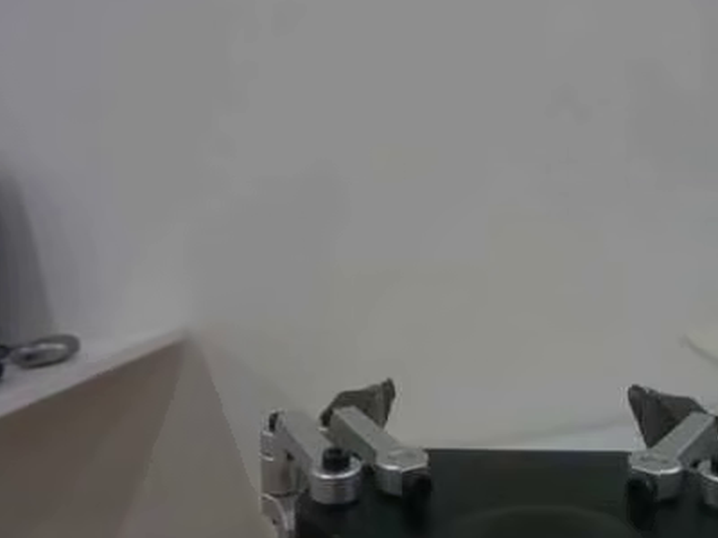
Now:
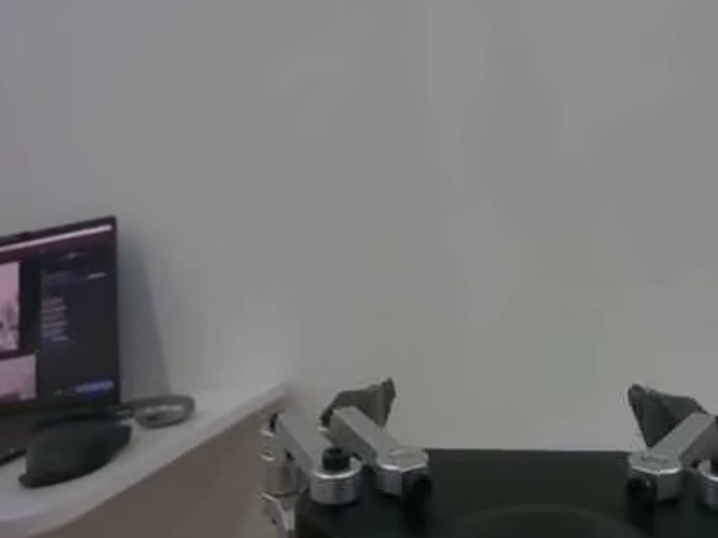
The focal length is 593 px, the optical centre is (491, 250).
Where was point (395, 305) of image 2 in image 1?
[299, 245]
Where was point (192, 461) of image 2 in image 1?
[82, 413]
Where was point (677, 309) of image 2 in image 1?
[578, 246]
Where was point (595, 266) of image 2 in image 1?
[499, 204]
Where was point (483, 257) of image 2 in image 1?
[389, 195]
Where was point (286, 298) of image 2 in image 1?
[183, 239]
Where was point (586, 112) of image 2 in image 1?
[491, 50]
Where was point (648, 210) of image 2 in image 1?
[551, 149]
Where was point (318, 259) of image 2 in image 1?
[218, 197]
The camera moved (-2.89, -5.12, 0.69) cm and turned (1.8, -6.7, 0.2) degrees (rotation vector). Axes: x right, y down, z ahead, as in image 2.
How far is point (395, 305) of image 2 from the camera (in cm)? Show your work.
In image 1: (299, 245)
Lens distortion: small
Without the rotation = (299, 245) rotated by (-1.8, 6.7, -0.2) degrees = (373, 264)
Parallax in y = 264 - 305 = -41 px
Pixels from centre = 264 - 250 = 14 px
Depth = (focal length * move down - pixels from centre * move ahead) / parallax = (593 * (-5.12) - 14 * 0.69) / (-41) = (-3036.16 - 9.66) / (-41) = -3045.82 / (-41) = 74.3 cm
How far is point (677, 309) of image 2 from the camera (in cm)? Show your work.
In image 1: (578, 246)
Lens distortion: small
Without the rotation = (578, 246) rotated by (-1.8, 6.7, -0.2) degrees = (650, 264)
Parallax in y = 264 - 309 = -45 px
Pixels from centre = 264 - 250 = 14 px
Depth = (focal length * move down - pixels from centre * move ahead) / parallax = (593 * (-5.12) - 14 * 0.69) / (-45) = (-3036.16 - 9.66) / (-45) = -3045.82 / (-45) = 67.7 cm
